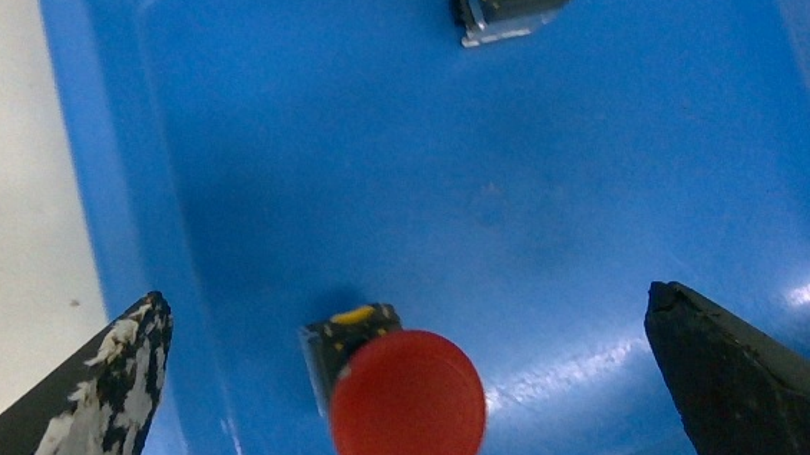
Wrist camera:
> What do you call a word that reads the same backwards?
A palindrome
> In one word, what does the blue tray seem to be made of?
Plastic
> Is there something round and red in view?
Yes, a round red object is near the bottom.
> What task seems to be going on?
Picking small objects from a tray
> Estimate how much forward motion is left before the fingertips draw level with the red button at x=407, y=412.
0.6 inches
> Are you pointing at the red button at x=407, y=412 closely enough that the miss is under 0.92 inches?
No
